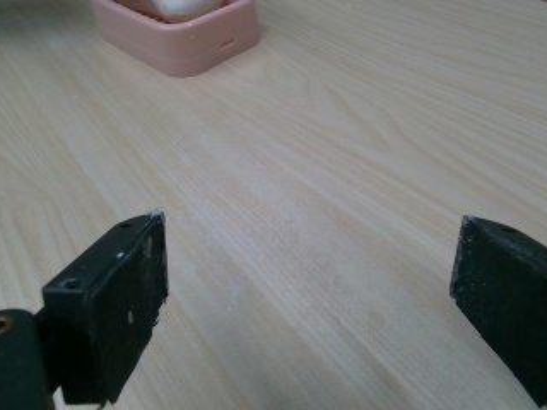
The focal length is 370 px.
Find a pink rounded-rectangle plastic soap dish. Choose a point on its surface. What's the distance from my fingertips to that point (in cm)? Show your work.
Where the fingertips would meet: pixel (302, 226), depth ≈ 11.2 cm
Pink rounded-rectangle plastic soap dish: pixel (182, 48), depth ≈ 24.3 cm
Forward = object depth - fingertip depth = 24.3 - 11.2 = 13.1 cm
Right of the fingertips ≈ -6.8 cm
Down from the fingertips ≈ -10.9 cm
Straight-line distance = √(forward² + right² + down²) = √(13.1² + (-6.8)² + (-10.9)²) = 18.3 cm
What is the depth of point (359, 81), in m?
0.241
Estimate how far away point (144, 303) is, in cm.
8.3
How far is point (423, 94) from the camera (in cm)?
22.7
